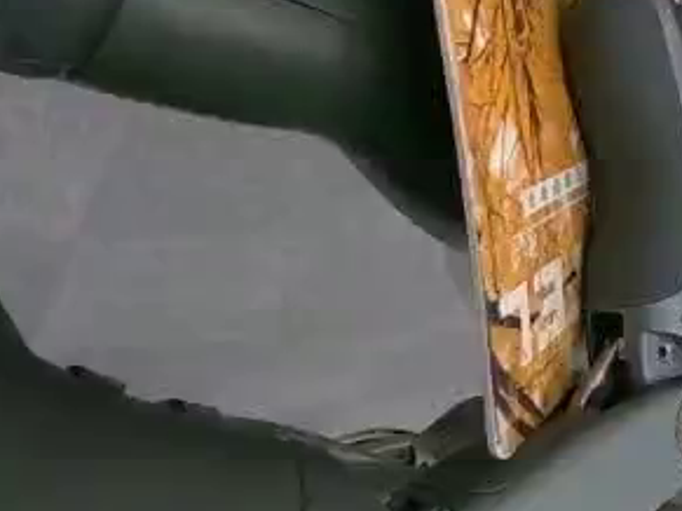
**Please tell me the depth of the spot at (134, 127) as seen from the camera.**
approximately 174 centimeters

**How far is it from the spot at (134, 127) over to the spot at (268, 155)?**
approximately 24 centimeters

**Report the point-to-point distance between the spot at (432, 268) and the spot at (167, 130).**
approximately 85 centimeters

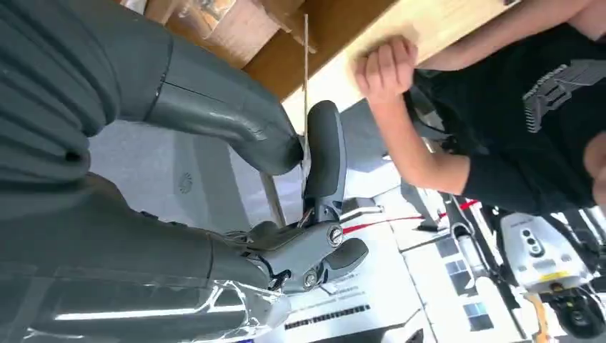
**Please tell me the depth of the spot at (486, 260) as seen from the camera.**
approximately 164 centimeters

**How far is it from the spot at (310, 44) over to the spot at (562, 239)?**
approximately 168 centimeters

**Report the point-to-point distance between the spot at (497, 262) and the spot at (454, 161).**
approximately 131 centimeters

